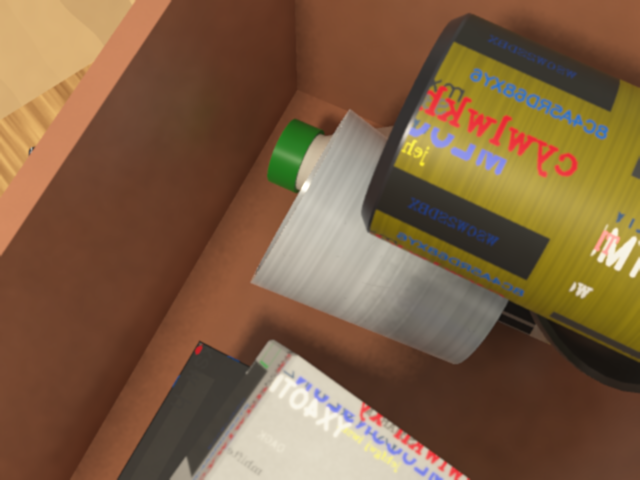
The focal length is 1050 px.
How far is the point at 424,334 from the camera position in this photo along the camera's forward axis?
371mm

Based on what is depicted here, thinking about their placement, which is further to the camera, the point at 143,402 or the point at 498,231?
the point at 143,402

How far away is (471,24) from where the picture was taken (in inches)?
11.88

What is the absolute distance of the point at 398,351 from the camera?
0.453 m

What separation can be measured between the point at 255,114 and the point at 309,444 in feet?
0.884

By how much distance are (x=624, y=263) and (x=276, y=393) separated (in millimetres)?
121

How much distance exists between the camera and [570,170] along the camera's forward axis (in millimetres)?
283

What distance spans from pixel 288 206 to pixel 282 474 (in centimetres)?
28.1

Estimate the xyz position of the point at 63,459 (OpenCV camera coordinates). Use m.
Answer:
(-0.101, 0.086, 0.411)

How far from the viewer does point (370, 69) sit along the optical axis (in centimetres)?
46.1

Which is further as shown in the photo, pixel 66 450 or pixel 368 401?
pixel 368 401

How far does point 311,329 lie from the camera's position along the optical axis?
456mm

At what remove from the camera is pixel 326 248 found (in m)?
0.355

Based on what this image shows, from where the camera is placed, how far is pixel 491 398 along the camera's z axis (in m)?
0.444

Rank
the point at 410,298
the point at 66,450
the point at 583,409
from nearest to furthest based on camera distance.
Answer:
the point at 410,298 < the point at 66,450 < the point at 583,409

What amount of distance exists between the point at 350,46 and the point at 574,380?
0.173 m

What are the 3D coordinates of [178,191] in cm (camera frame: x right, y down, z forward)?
(-5.5, -1.9, 40.5)

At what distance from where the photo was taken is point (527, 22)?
38.6 cm

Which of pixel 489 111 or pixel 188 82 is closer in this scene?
pixel 489 111

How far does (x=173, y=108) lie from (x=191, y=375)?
0.099 m

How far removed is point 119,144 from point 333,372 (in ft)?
0.527

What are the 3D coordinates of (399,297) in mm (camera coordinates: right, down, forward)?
(27, 20, 362)

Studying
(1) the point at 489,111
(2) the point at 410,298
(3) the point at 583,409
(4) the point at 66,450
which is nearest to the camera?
(1) the point at 489,111
